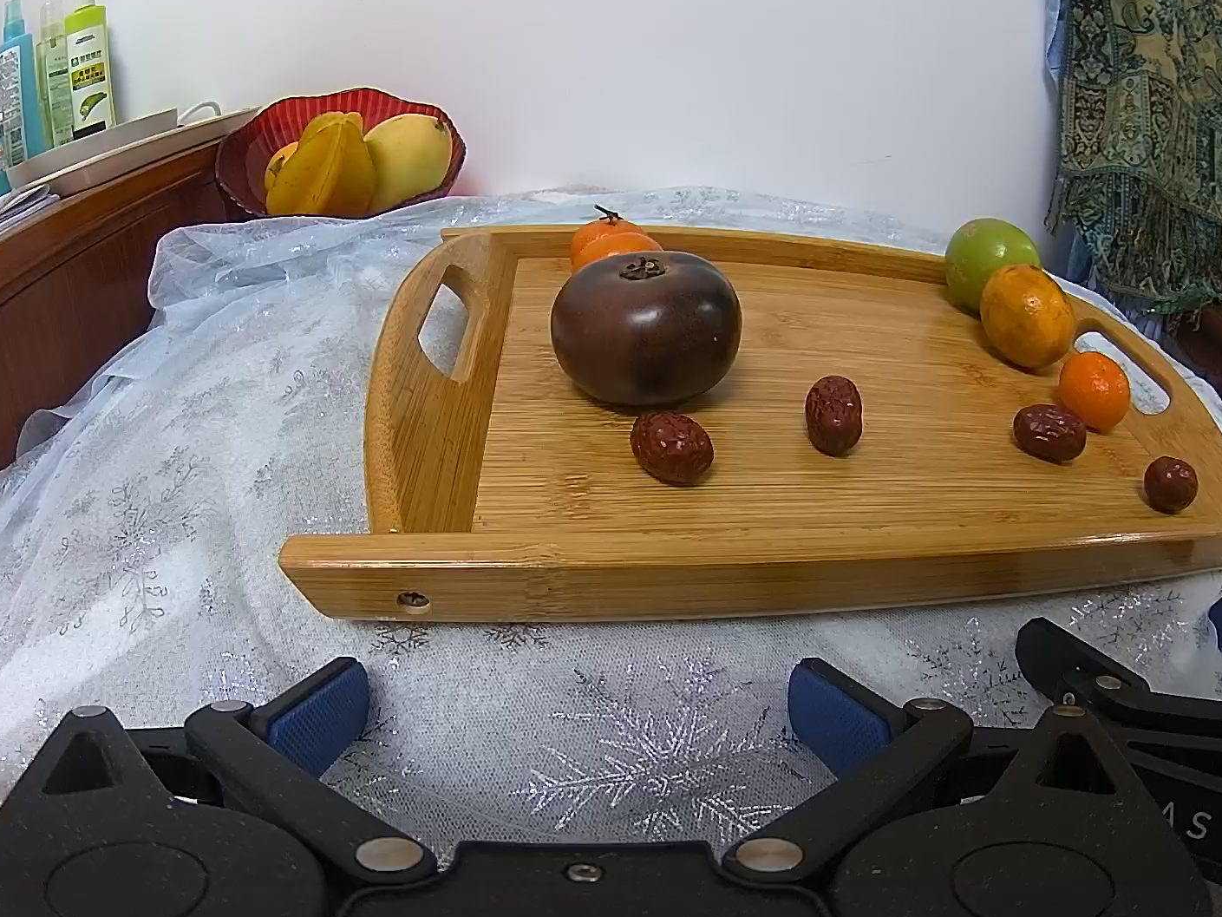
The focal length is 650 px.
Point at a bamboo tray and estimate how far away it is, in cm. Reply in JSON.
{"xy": [761, 563], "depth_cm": 14.4}
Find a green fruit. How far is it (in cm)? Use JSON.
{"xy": [990, 259], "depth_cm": 27.4}
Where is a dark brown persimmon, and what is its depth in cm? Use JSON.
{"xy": [645, 329], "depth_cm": 19.3}
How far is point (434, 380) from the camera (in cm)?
19.9
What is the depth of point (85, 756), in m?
0.072
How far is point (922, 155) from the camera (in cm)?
58.2
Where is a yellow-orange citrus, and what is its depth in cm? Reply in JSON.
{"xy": [1025, 316], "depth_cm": 23.7}
